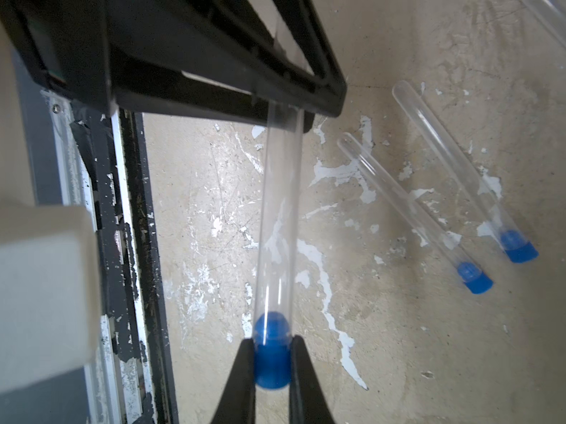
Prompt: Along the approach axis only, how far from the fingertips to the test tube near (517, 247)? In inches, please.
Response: It's 3.6 in.

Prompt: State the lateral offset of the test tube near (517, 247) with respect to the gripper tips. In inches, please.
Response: Approximately 7.3 in to the right.

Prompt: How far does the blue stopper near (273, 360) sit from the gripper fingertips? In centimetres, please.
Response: The fingertips are 1.5 cm from the blue stopper near (273, 360).

